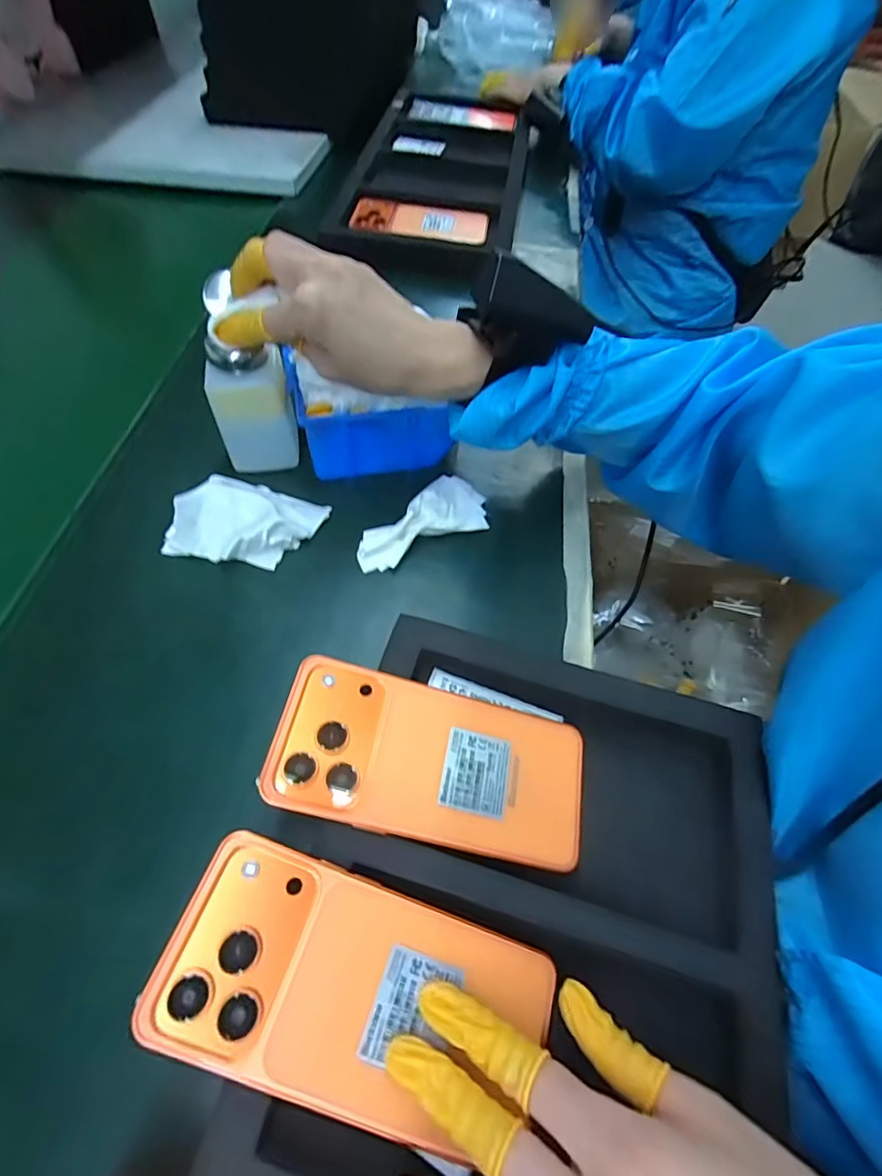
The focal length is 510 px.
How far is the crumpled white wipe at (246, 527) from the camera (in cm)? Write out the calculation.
Opposite edges: (173, 500), (315, 534)
True span parallel to the image plane ≈ 10.4 cm
Span in the image = √((315 − 173)² + (534 − 500)²) = 146 px
Depth = focal length × true span / span in the image = 510 × 10.4 / 146 = 36.3 cm
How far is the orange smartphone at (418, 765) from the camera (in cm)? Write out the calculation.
Opposite edges: (276, 726), (580, 803)
True span parallel to the image plane ≈ 16.3 cm
Span in the image = √((580 − 276)² + (803 − 726)²) = 314 px
Depth = focal length × true span / span in the image = 510 × 16.3 / 314 = 26.5 cm
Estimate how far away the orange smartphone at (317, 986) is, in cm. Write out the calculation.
Opposite edges: (193, 893), (547, 1035)
True span parallel to the image plane ≈ 15.8 cm
Span in the image = √((547 − 193)² + (1035 − 893)²) = 381 px
Depth = focal length × true span / span in the image = 510 × 15.8 / 381 = 21.1 cm
